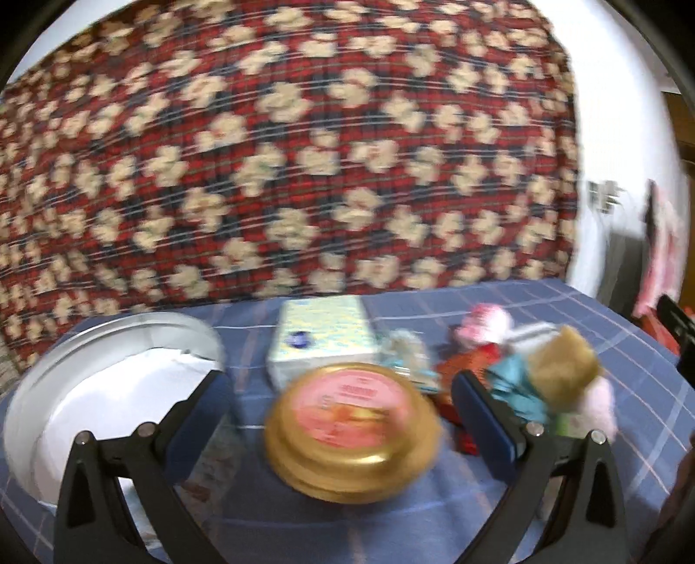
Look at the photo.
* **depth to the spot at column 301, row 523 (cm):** 12.4
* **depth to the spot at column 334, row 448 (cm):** 13.1
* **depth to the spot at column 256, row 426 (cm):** 20.7
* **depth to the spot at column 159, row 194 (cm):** 32.9
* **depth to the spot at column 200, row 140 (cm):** 31.1
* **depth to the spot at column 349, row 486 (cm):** 11.5
